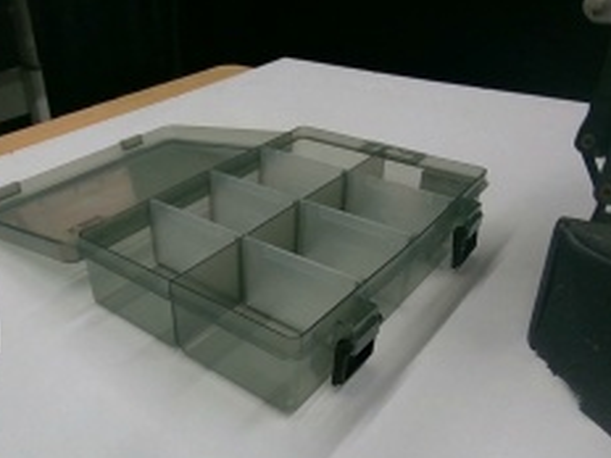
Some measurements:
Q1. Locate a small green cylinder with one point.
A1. No small green cylinder in this image

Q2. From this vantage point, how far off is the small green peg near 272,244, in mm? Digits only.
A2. Small green peg not visible

